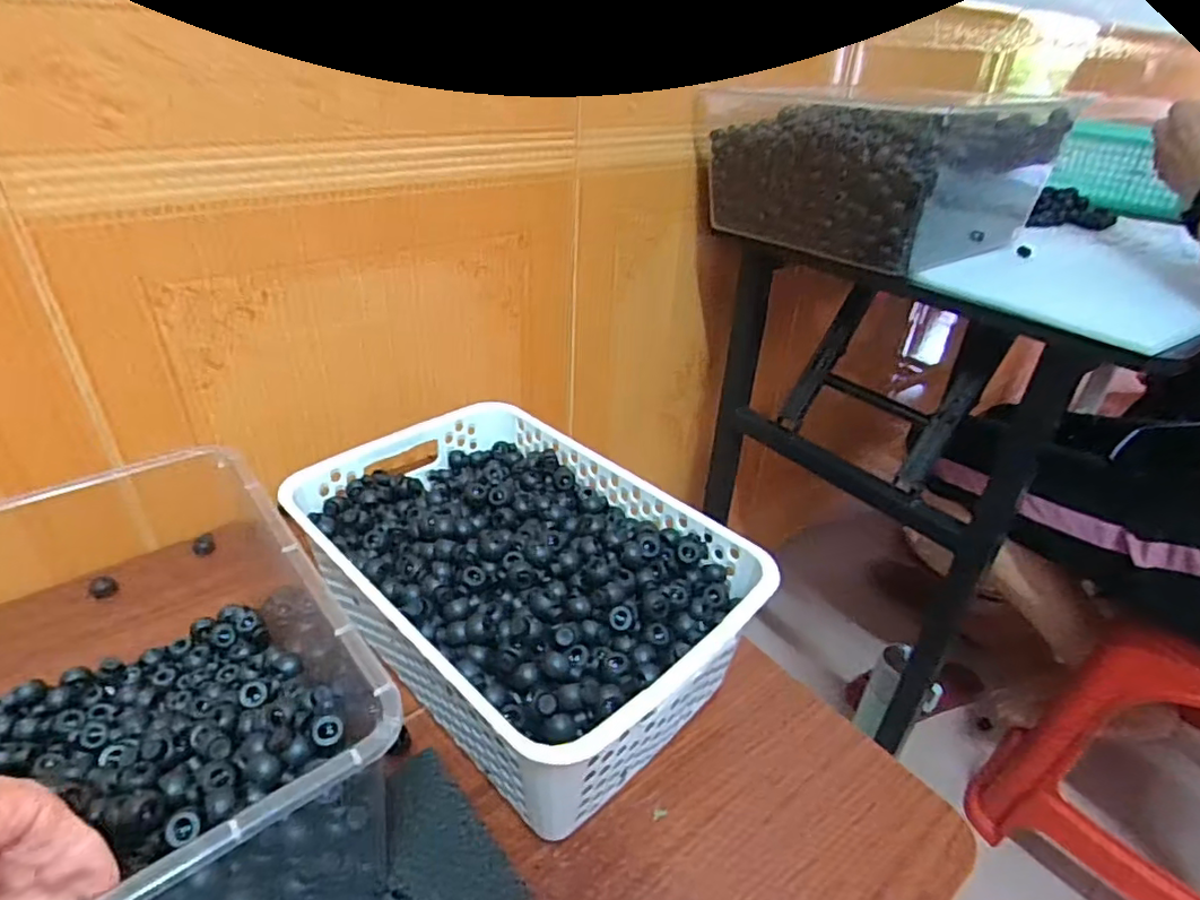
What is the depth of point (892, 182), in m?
0.650
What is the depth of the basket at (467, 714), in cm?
46.8
